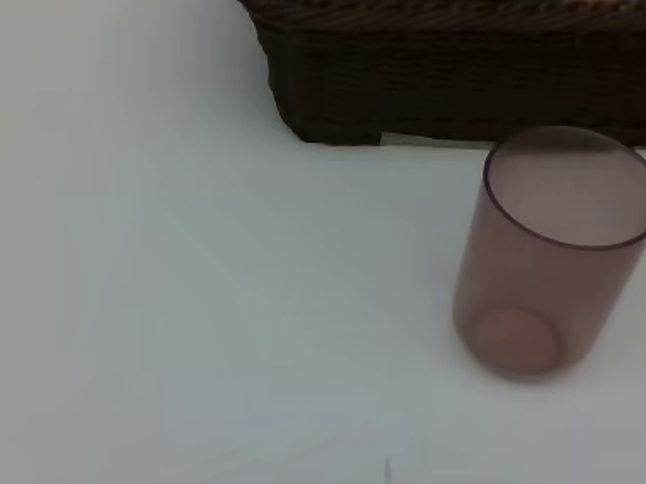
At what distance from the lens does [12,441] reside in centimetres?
40.6

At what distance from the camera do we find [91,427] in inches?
16.27

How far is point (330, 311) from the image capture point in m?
0.466

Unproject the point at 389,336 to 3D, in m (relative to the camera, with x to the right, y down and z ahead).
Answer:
(0.030, 0.043, 0.459)

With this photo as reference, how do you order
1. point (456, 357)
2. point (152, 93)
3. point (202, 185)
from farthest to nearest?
point (152, 93)
point (202, 185)
point (456, 357)

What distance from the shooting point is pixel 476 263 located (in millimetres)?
419

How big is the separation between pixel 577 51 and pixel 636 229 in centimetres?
11.7

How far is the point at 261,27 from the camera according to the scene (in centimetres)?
47.4

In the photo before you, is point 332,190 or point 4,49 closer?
point 332,190

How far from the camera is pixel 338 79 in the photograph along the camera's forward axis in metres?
0.496

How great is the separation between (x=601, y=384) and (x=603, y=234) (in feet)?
0.236

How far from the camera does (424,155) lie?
1.784 feet

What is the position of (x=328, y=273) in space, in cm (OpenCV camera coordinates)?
(0.3, 1.5, 48.2)

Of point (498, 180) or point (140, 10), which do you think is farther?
point (140, 10)

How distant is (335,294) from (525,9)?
15.4 cm

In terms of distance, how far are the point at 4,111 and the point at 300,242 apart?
0.178 meters

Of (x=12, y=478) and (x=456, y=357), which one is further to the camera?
(x=456, y=357)

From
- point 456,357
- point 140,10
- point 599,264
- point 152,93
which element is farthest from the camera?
point 140,10

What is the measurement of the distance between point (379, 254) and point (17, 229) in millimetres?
174

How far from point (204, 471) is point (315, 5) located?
208mm

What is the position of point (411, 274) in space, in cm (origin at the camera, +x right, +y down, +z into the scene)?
(4.2, 1.6, 48.5)

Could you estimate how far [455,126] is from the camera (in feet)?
1.750

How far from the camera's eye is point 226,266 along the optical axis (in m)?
0.479
